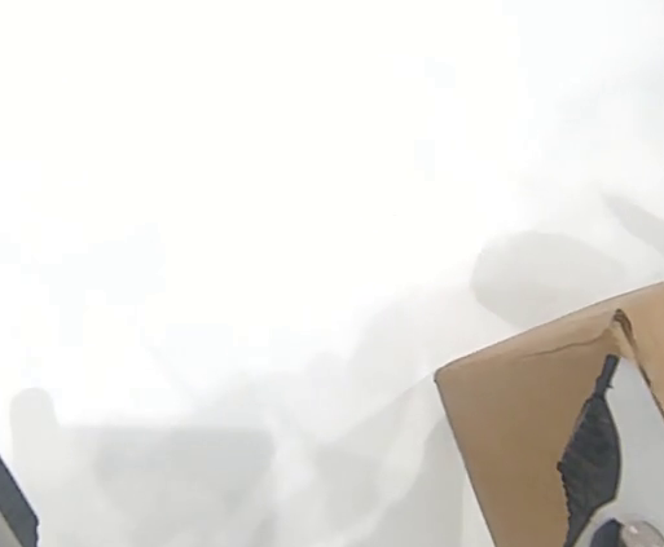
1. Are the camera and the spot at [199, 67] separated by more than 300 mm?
No
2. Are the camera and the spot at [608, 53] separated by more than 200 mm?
Yes
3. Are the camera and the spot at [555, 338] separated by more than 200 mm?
No
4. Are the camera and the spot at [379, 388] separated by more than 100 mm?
Yes
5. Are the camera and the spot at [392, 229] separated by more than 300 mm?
No
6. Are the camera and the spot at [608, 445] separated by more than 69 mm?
Yes
